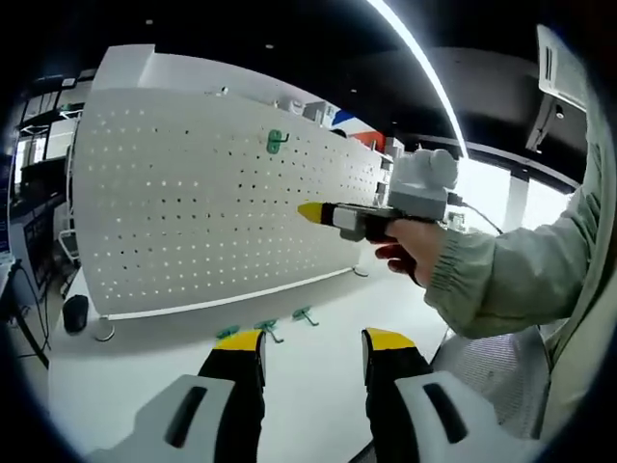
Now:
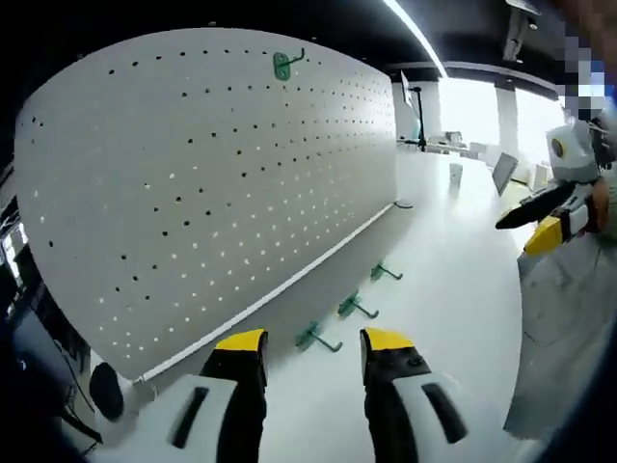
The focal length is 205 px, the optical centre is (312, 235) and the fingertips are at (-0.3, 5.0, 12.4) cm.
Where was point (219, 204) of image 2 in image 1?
[202, 229]
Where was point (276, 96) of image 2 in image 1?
[263, 166]
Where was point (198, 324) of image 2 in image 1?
[163, 298]
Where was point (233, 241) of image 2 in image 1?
[203, 256]
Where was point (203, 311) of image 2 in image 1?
[170, 291]
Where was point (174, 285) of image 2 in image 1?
[158, 267]
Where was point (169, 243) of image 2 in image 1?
[164, 240]
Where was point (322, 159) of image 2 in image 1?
[294, 221]
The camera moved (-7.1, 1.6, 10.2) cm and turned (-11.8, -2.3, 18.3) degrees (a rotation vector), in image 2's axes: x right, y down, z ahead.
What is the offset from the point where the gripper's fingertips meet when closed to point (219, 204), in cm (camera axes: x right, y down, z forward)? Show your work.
Match in image 1: (202, 229)
Lens distortion: too large to triangulate
Estimated depth ≈ 19.9 cm
Right of the camera ≈ -9.8 cm
Down from the camera ≈ -3.3 cm
From the fingertips = (right, down, depth) - fingertips = (-9.8, -3.3, 19.9) - (-0.3, 5.0, 12.4) = (-9.5, -8.3, 7.5) cm
Between the fingers? no
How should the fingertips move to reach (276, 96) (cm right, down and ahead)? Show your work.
Match in image 1: (263, 166)
Lens distortion: too large to triangulate
Estimated depth ≈ 20.6 cm
Right of the camera ≈ -4.4 cm
Down from the camera ≈ -17.0 cm
From the fingertips = (right, down, depth) - fingertips = (-4.4, -17.0, 20.6) - (-0.3, 5.0, 12.4) = (-4.1, -22.0, 8.2) cm
Between the fingers? no
